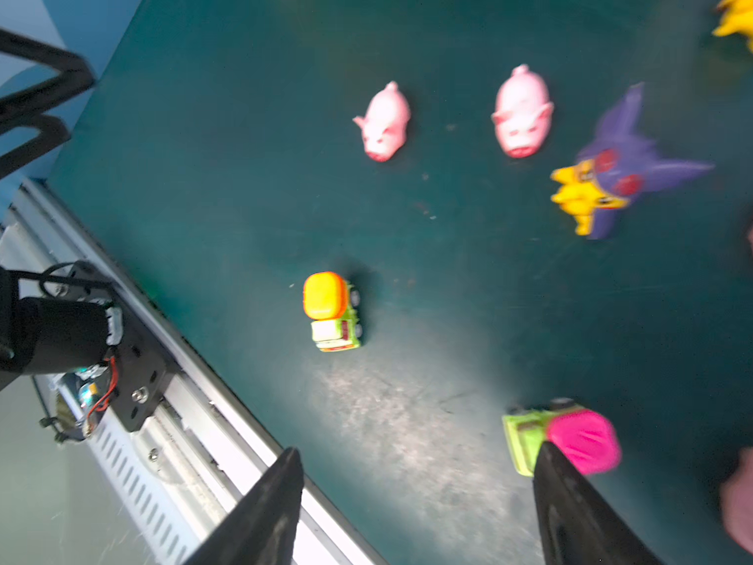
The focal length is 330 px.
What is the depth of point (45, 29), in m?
0.412
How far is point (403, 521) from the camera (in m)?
0.214
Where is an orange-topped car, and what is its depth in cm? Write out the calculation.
Location: (329, 298)
Edges: (329, 271), (334, 350)
Size in the image = √((334 − 329)² + (350 − 271)²) = 79 px
Physical size ≈ 5.1 cm
Distance from the camera = focal length × physical size / size in the image = 330 × 5.1 / 79 = 21.3 cm
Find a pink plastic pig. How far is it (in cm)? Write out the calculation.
Location: (521, 116)
Edges: (496, 104), (550, 119)
Size in the image = √((550 − 496)² + (119 − 104)²) = 56 px
Physical size ≈ 3.5 cm
Distance from the camera = focal length × physical size / size in the image = 330 × 3.5 / 56 = 20.6 cm
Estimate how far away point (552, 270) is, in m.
0.211
